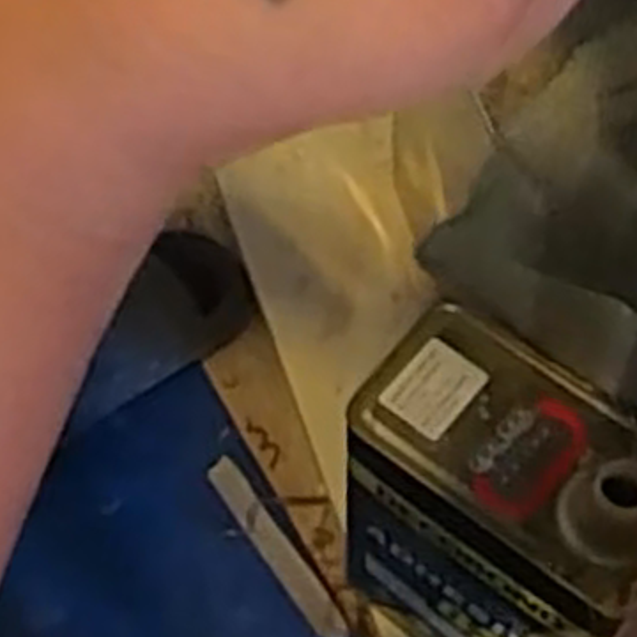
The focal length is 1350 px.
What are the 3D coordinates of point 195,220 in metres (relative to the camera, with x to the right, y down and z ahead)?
(-0.100, -0.080, 1.092)

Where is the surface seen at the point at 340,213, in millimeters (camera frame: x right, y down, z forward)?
(16, -77, 983)

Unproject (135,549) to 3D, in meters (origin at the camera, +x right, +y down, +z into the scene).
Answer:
(-0.128, 0.161, 0.942)

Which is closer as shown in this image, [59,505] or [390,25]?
[390,25]

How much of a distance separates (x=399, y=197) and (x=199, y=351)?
0.646ft

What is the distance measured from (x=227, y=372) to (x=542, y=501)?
0.45 m

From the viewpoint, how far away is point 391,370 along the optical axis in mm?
653

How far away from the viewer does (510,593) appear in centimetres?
65.1

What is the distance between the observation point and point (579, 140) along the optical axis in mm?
643

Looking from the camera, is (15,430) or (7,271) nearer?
(7,271)

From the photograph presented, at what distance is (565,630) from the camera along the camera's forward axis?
0.64 metres

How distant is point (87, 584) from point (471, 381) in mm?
370

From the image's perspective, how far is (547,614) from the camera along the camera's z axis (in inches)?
25.25

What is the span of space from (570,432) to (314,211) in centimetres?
39.4

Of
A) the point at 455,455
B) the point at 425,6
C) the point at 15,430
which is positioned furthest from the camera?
the point at 455,455

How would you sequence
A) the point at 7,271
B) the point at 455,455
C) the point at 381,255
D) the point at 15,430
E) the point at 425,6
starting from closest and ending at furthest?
1. the point at 425,6
2. the point at 7,271
3. the point at 15,430
4. the point at 455,455
5. the point at 381,255

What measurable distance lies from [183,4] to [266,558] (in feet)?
2.67

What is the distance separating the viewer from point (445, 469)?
62.9 cm

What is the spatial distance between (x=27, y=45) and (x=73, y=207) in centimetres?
2.9

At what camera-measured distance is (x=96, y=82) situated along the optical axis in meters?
0.18

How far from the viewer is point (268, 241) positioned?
95.8 cm

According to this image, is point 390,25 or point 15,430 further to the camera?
point 15,430

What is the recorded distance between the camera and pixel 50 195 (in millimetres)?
202
